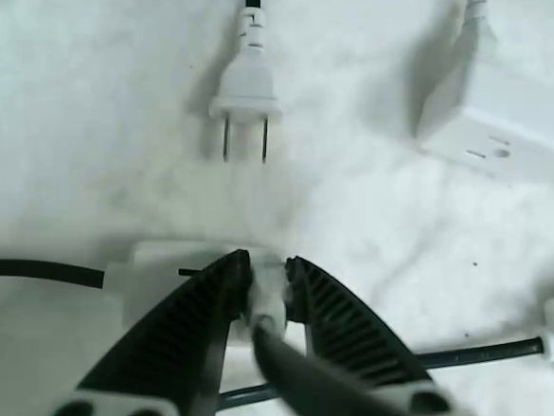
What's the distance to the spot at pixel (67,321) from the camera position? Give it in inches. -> 5.4 inches
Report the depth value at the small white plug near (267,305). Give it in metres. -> 0.116 metres
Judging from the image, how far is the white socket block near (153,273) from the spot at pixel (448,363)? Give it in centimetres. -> 10.5 centimetres
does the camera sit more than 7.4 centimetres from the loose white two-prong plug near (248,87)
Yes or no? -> yes
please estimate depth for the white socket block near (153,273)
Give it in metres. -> 0.139 metres
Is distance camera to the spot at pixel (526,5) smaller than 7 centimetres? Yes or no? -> no
